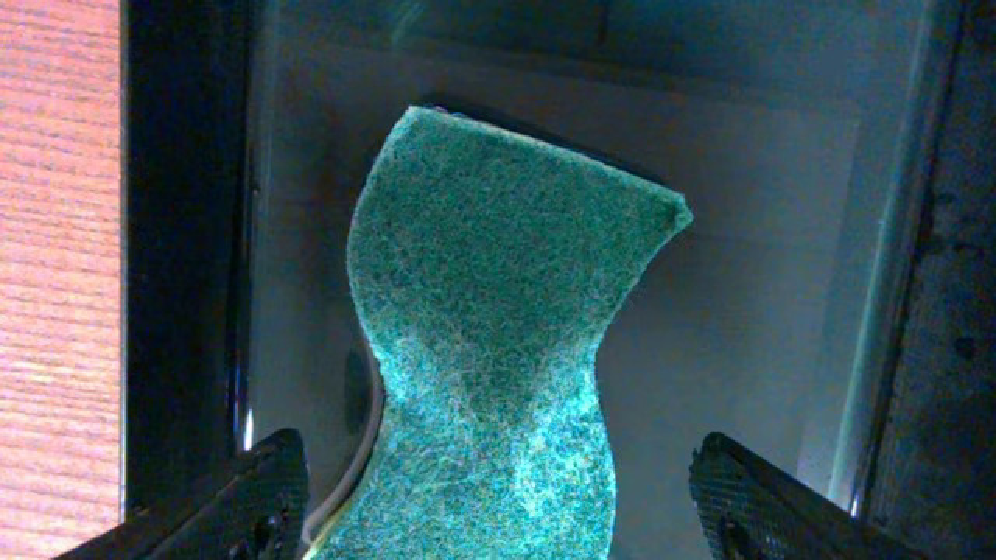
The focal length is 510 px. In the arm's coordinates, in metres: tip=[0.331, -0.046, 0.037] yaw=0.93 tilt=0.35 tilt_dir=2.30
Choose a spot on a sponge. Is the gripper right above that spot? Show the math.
Sponge: at (500, 311)
Spot straight below the gripper: (491, 421)
Gap right in the image ≈ 0.001 m
Gap up in the image ≈ 0.025 m
Image right, in the arm's axes = (cos(yaw), sin(yaw)) = (cos(0.93), sin(0.93)) = (0.598, 0.802)
Image up, in the arm's axes = (-sin(yaw), cos(yaw)) = (-0.802, 0.598)
Move = gap right × image right + gap up × image up = 0.001 × (0.598, 0.802) + 0.025 × (-0.802, 0.598) = (-0.019, 0.016) m
New position = tip + move = (0.331, -0.046) + (-0.019, 0.016) = (0.312, -0.030) m
Length of the move = √((-0.019)² + 0.016²) = 0.025 m
Lined up (within 0.02 m)? 0.025 ≥ 0.02, so no
